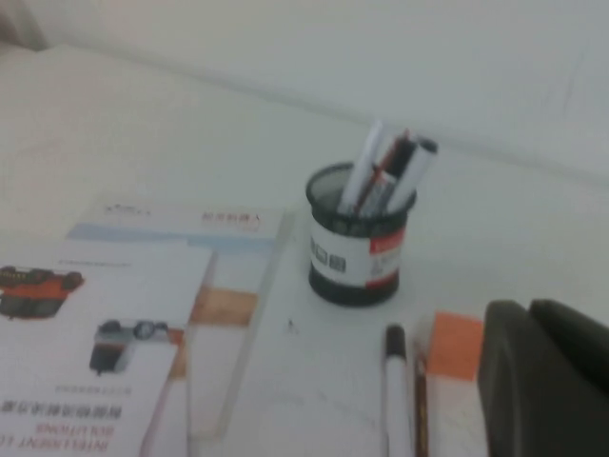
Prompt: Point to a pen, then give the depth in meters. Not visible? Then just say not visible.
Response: (393, 389), 0.427 m

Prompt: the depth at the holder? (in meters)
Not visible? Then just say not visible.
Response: around 0.469 m

